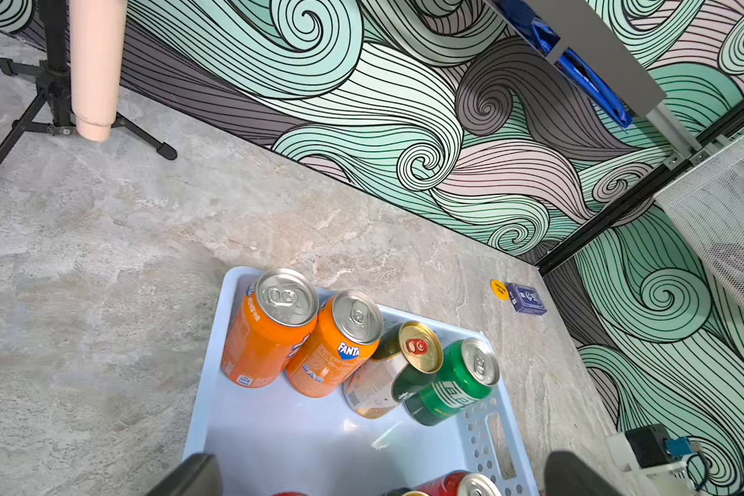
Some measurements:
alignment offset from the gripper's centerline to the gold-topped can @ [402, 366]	20 millimetres to the right, 128 millimetres down.
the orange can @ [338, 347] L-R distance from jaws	37 millimetres to the left.
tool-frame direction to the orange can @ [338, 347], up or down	Down.
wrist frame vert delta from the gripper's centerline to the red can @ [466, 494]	182 millimetres down.
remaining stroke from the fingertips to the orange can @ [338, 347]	177 millimetres.
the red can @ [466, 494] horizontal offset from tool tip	69 millimetres to the right.
